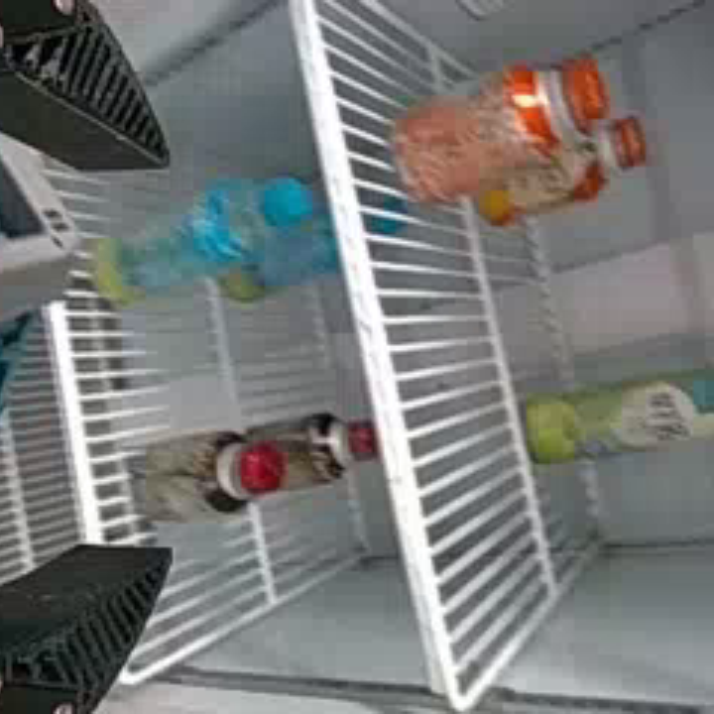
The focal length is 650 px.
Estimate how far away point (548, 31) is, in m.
0.55
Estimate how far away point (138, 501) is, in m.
0.51
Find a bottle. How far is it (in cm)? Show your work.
Location: (638, 415)
Opposite edges: (647, 380), (659, 447)
Size in the image = sqrt((659 - 647)^2 + (447 - 380)^2) = 68 px
Actual size: about 4.8 cm
Distance = focal length * actual size / size in the image = 650 * 4.8 / 68 = 45.9 cm
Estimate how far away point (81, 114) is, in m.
0.14
